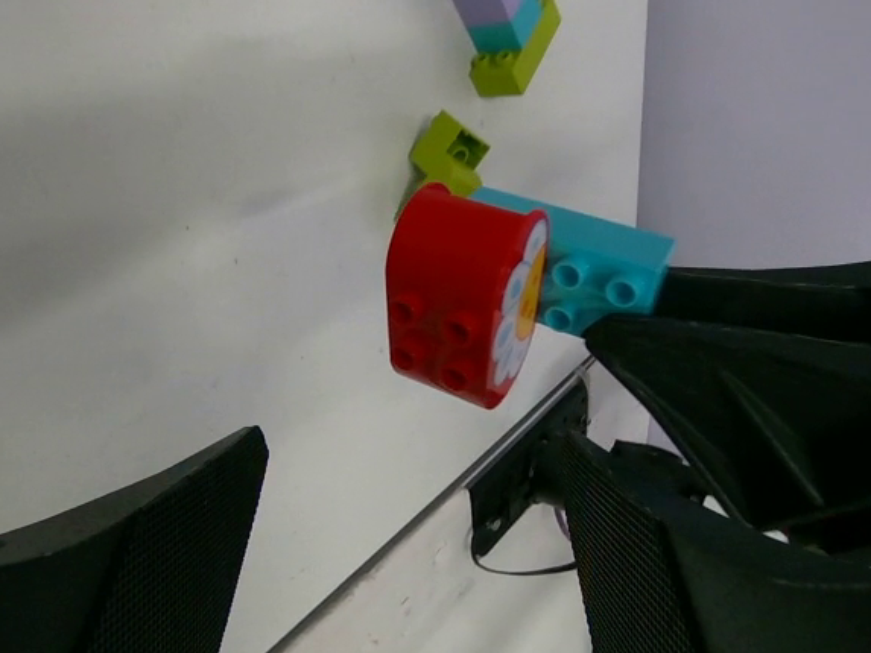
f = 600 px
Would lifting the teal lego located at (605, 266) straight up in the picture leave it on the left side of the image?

no

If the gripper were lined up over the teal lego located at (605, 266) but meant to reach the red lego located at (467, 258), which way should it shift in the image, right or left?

left

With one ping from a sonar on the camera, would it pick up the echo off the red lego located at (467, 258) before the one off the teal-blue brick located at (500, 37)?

yes

